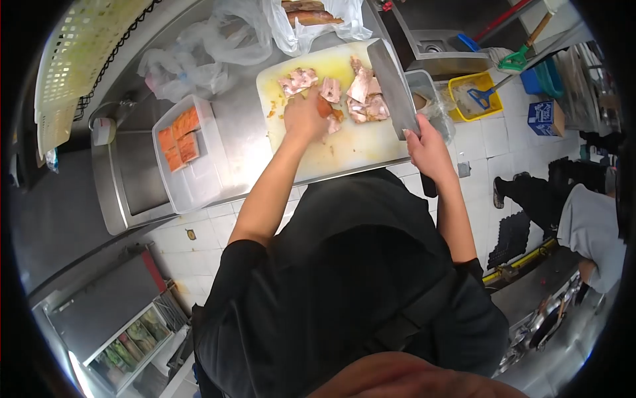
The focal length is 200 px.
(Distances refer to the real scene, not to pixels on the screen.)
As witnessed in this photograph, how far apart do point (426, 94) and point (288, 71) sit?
708mm

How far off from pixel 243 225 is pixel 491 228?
6.076 feet

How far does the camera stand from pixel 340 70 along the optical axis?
484mm

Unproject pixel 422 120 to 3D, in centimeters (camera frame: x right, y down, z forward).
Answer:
(18.1, -12.8, 31.7)

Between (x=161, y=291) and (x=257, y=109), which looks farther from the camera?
(x=161, y=291)

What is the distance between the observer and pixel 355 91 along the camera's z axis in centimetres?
44.6

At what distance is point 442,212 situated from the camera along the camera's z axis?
1.082 feet

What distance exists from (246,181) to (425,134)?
0.53 metres

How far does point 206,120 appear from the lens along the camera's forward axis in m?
0.50

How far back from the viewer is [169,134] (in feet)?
1.71

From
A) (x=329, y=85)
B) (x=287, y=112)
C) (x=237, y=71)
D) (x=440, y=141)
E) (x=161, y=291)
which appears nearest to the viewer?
(x=440, y=141)

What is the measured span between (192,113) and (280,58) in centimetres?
32.3

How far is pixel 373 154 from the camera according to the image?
0.51 m

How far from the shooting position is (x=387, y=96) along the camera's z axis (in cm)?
35.9

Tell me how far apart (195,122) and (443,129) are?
1.02 metres

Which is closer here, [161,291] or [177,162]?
[177,162]

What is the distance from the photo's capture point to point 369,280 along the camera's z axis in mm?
174

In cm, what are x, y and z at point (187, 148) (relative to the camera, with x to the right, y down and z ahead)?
(-43.7, -14.1, 55.2)

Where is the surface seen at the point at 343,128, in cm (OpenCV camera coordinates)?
(5.6, -16.5, 50.8)

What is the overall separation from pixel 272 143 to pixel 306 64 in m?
0.24

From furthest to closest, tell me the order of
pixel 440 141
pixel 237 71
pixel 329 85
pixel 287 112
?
pixel 237 71, pixel 329 85, pixel 287 112, pixel 440 141

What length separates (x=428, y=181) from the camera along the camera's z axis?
0.38 m

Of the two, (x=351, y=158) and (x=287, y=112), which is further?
(x=351, y=158)
